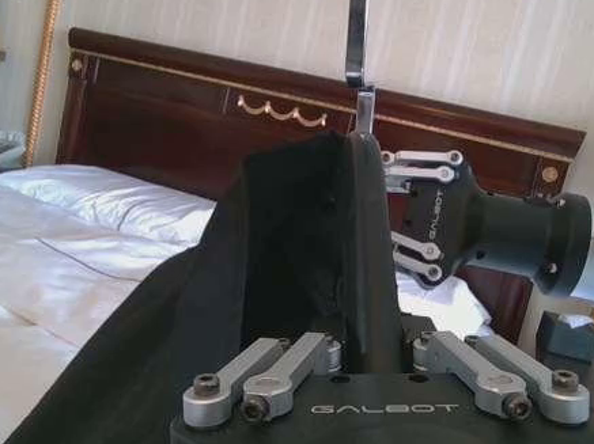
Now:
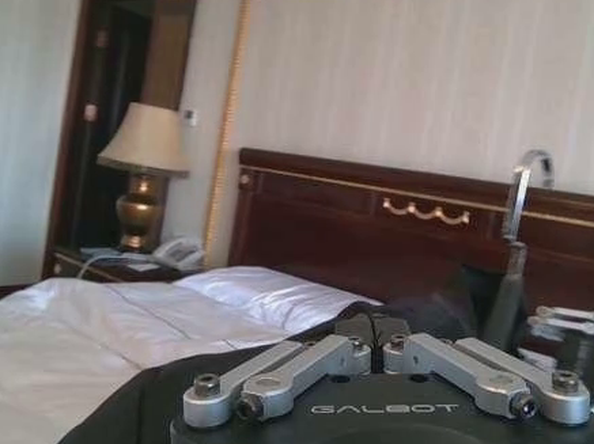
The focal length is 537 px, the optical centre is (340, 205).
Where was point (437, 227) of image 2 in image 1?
[293, 129]
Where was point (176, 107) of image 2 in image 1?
out of view
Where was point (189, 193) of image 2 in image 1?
[7, 79]
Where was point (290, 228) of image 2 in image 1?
[131, 125]
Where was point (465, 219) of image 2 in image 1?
[323, 121]
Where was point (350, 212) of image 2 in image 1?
[199, 109]
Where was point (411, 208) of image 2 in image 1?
[267, 108]
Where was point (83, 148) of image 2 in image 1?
out of view
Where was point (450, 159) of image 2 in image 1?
[311, 57]
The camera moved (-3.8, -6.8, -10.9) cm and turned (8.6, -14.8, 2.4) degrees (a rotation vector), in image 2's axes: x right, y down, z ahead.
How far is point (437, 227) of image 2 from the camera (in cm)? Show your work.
Same point in image 1: (293, 129)
Lens distortion: small
Without the rotation = (293, 129) rotated by (-8.6, 14.8, -2.4) degrees = (431, 209)
Disparity in y = 209 - 227 = -18 px
Pixels from centre = 209 - 205 = 4 px
Depth = (focal length · move down - pixels from centre · move ahead) / disparity = (537 · (-6.8) - 4 · (-10.9)) / (-18) = (-3651.6 - (-43.6)) / (-18) = -3608 / (-18) = 200.4 cm
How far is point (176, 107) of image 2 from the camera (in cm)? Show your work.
Same point in image 1: out of view, so can't triangulate
Estimated depth ≈ 292.1 cm
